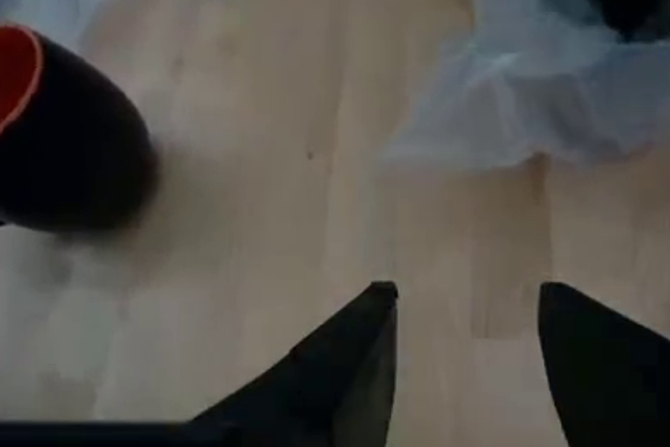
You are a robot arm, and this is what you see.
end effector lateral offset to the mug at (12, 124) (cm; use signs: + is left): 21.0
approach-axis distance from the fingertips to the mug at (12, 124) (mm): 171
